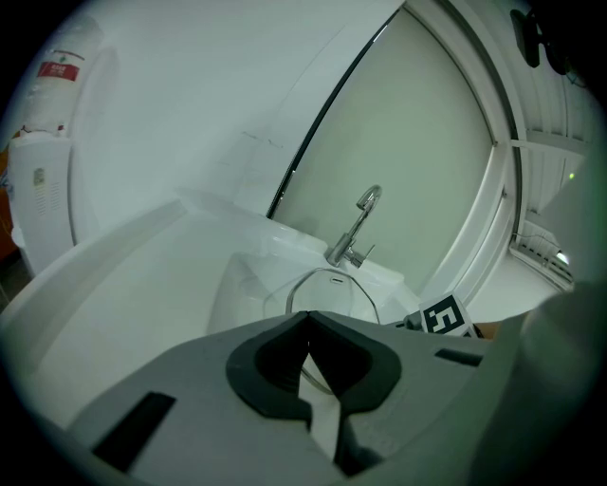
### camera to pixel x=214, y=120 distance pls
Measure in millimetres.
About 275 mm.

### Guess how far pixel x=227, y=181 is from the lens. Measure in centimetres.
The depth is 34.8 cm.

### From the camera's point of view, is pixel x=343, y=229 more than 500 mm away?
yes

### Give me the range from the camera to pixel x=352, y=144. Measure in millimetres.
Close to 511 mm.

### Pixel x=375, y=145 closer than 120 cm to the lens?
yes

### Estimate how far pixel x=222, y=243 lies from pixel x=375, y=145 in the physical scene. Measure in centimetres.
Estimated: 69.4 cm.

